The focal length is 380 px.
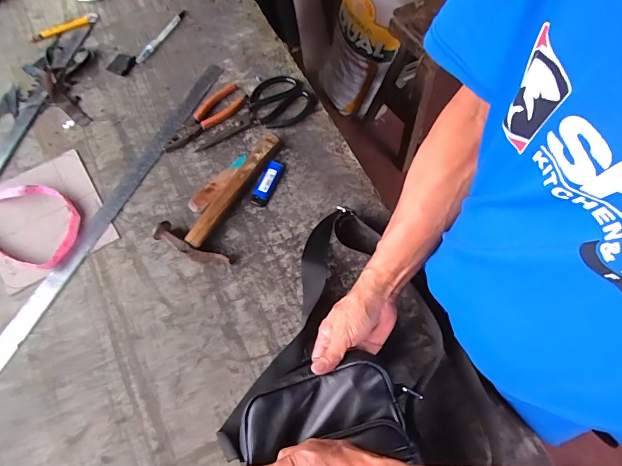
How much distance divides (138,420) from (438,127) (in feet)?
1.64

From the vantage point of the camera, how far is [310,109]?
667 mm

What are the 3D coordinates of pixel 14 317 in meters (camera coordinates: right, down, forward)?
(-0.413, 0.118, 0.527)

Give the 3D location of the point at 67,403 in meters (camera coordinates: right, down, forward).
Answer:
(-0.311, 0.218, 0.484)

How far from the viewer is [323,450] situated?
37.8 centimetres

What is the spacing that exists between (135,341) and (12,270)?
0.22m

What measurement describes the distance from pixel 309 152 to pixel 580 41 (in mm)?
456

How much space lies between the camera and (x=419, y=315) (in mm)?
526

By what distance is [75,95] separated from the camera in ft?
2.23

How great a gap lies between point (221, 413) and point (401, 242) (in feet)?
1.02

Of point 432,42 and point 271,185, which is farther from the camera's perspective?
point 271,185

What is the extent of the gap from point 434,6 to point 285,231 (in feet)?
3.19

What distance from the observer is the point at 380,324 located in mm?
458

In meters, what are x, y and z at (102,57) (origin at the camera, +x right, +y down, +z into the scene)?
(-0.393, -0.331, 0.713)

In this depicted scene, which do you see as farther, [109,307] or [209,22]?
[209,22]

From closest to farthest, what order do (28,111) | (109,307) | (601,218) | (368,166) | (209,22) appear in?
1. (601,218)
2. (109,307)
3. (28,111)
4. (209,22)
5. (368,166)

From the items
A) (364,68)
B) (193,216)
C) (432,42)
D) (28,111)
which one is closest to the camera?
(432,42)

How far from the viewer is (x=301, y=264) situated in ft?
1.78

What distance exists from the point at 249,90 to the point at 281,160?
0.16m

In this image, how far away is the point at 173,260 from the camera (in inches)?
22.14

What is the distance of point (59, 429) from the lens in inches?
18.57

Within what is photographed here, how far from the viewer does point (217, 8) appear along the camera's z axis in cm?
77.4
